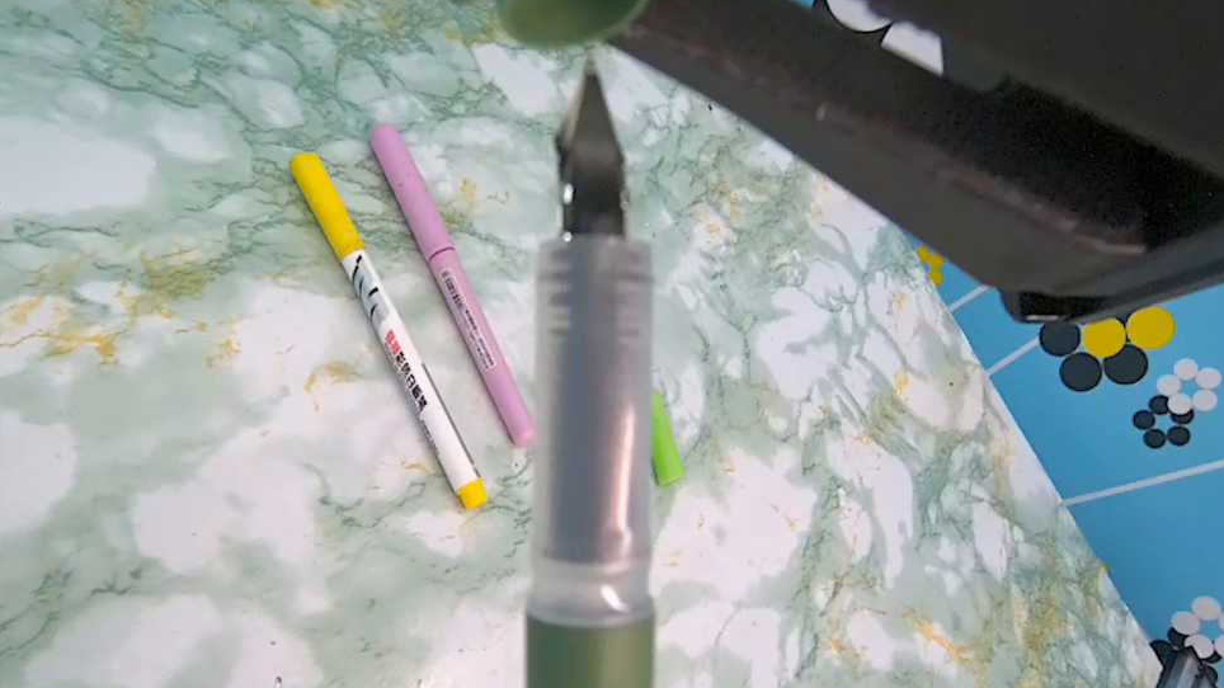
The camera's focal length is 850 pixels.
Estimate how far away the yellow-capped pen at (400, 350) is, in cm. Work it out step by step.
Physical size ≈ 14.1 cm
Opposite edges: (300, 153), (479, 506)
Apparent size = √((479 - 300)² + (506 - 153)²) = 396 px
Distance from the camera = focal length · physical size / apparent size = 850 · 14.1 / 396 = 30.3 cm
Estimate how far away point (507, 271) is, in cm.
37.5
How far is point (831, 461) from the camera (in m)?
0.460
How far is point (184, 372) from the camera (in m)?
0.272
